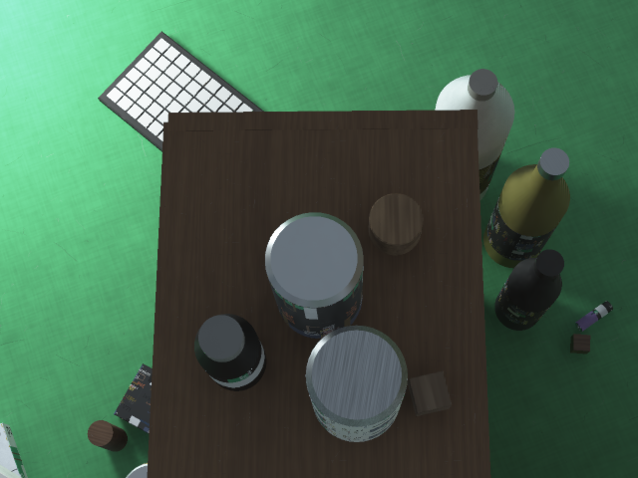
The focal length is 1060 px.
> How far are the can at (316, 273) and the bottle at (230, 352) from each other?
0.08 m.
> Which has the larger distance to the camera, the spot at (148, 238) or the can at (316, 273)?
The spot at (148, 238).
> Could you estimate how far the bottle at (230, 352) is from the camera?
0.71 m.
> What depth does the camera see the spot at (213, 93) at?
1.44 m.
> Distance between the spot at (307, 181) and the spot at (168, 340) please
0.17 m.
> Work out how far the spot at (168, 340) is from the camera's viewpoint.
0.82 m.
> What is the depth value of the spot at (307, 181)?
0.85 m.
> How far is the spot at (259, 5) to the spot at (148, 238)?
0.37 m.
